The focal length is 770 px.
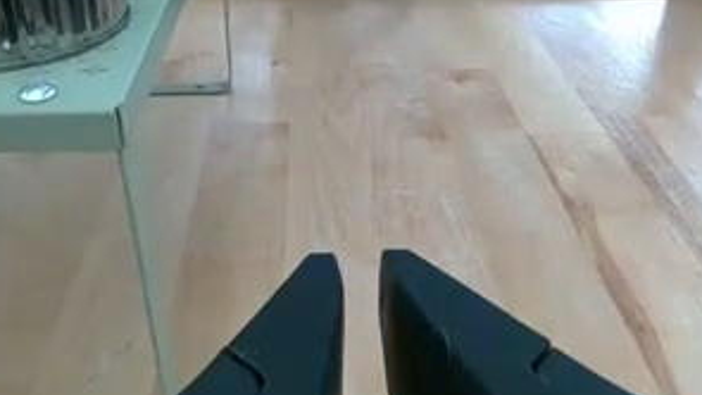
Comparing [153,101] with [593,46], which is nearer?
[153,101]

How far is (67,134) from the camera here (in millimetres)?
183

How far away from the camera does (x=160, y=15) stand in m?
0.244

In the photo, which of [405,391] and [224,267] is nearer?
[405,391]

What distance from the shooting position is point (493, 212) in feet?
1.309

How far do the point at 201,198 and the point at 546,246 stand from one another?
0.175 m

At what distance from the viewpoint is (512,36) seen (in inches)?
24.04

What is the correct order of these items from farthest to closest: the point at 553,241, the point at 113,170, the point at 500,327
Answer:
the point at 113,170 → the point at 553,241 → the point at 500,327

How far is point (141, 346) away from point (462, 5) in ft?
1.517

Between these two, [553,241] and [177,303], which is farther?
[553,241]

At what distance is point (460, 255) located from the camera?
0.369 meters

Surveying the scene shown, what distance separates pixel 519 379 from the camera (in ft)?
0.233

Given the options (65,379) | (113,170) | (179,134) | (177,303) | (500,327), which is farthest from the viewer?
(179,134)

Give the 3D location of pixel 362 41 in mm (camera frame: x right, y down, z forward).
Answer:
(8, -122, 596)

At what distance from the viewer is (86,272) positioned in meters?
0.350

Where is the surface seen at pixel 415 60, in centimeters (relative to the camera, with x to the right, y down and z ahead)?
(4.6, -10.1, 56.5)

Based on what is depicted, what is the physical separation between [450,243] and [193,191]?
0.138 m

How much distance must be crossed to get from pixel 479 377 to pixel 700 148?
43.8 cm

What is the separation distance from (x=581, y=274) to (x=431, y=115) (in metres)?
0.168

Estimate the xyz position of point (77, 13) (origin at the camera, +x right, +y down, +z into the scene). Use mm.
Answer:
(-77, -52, 207)

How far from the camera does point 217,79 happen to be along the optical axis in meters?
0.529

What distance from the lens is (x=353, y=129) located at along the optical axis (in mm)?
472

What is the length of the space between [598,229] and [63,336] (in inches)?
10.00
